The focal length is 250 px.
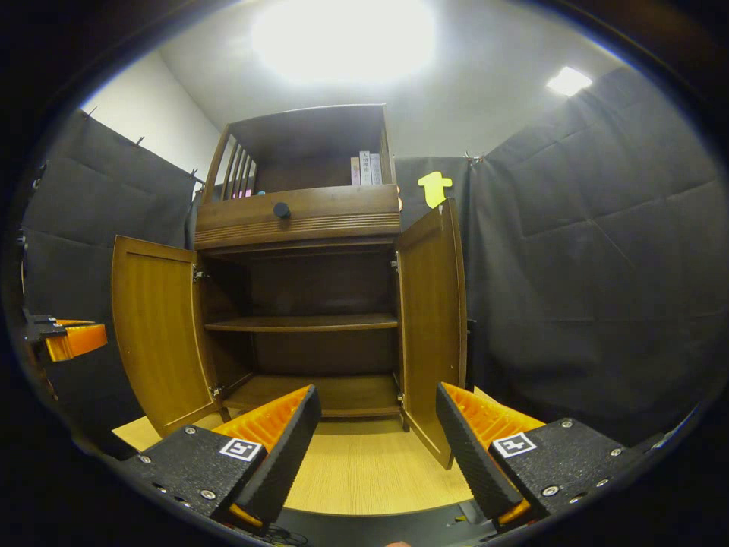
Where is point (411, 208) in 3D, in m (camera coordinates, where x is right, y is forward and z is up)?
(0.251, 1.243, 0.395)

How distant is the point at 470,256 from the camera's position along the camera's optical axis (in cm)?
116.4

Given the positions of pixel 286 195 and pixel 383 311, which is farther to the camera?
pixel 383 311

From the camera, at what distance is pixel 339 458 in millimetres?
435

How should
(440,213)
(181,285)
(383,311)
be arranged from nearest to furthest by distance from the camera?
(440,213), (181,285), (383,311)

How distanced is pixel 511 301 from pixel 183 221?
1807 mm

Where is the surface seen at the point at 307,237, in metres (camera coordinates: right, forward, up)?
(-0.130, 0.544, 0.094)

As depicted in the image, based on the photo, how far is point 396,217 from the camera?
0.560 meters

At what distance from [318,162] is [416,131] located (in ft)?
2.976

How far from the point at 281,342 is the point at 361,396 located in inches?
14.95

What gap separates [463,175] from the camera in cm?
125.0

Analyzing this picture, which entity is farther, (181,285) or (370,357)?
(370,357)

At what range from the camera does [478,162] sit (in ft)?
3.835

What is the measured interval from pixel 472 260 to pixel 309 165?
36.12 inches

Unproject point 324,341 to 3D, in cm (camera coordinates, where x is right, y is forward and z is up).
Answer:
(-14.8, 85.4, -28.2)

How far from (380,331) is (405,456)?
50.6 cm

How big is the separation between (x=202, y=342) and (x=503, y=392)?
114.1cm

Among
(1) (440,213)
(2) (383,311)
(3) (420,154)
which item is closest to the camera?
(1) (440,213)

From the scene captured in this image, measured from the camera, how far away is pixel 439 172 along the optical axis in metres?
1.272

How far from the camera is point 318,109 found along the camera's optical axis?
2.027 feet

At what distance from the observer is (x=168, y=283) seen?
16.88 inches

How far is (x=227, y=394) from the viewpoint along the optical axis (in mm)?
548

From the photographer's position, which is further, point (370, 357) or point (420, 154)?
point (420, 154)
